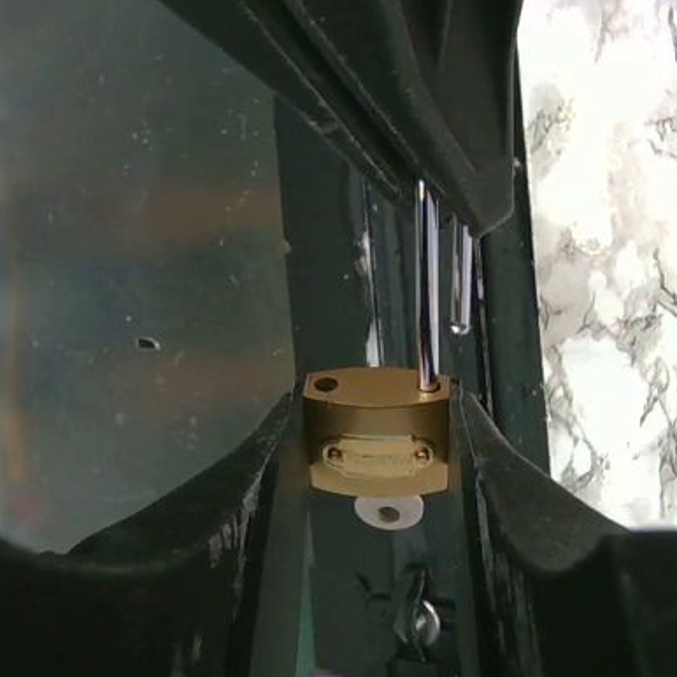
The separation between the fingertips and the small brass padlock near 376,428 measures 12 mm.
